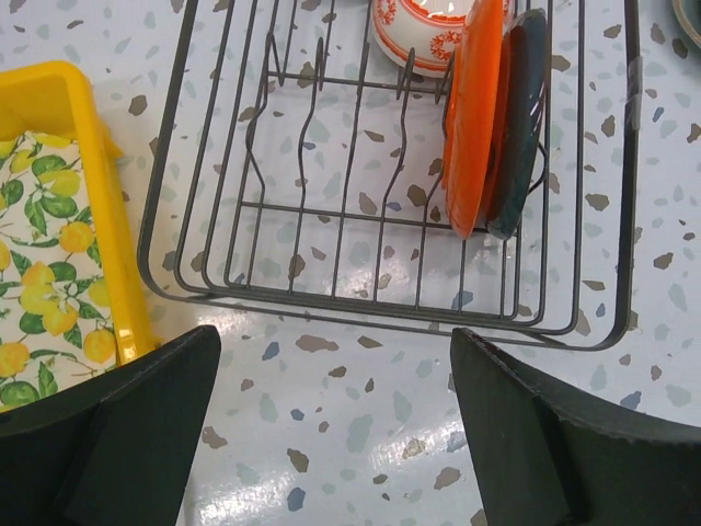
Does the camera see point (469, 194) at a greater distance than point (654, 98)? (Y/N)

N

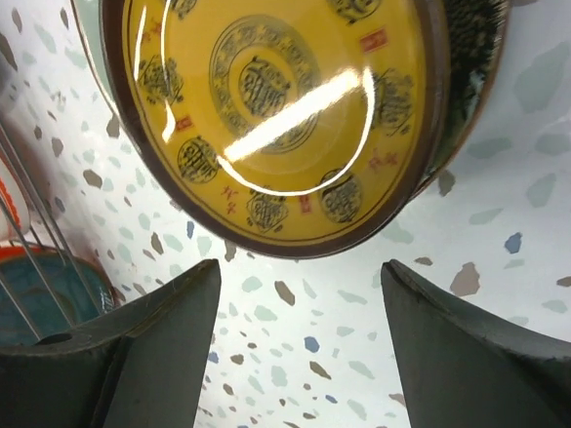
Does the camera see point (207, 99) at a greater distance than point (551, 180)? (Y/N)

Y

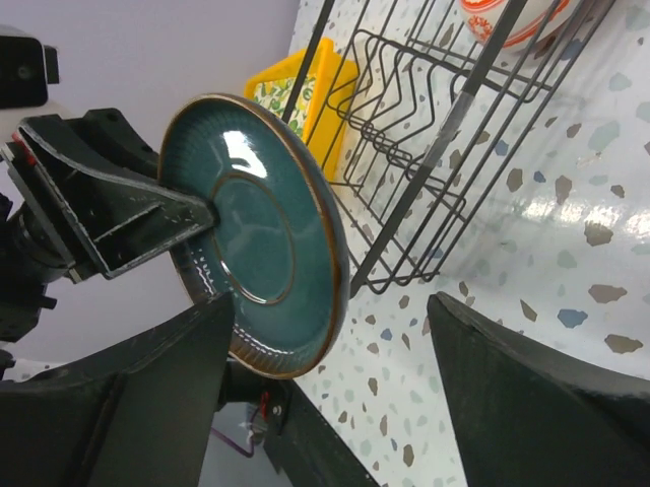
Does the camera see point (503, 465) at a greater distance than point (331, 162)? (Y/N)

N

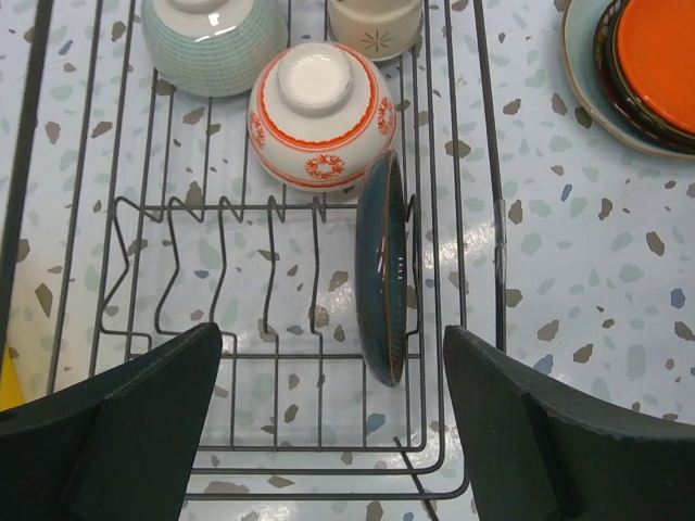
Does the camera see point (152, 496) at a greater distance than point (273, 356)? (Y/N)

N

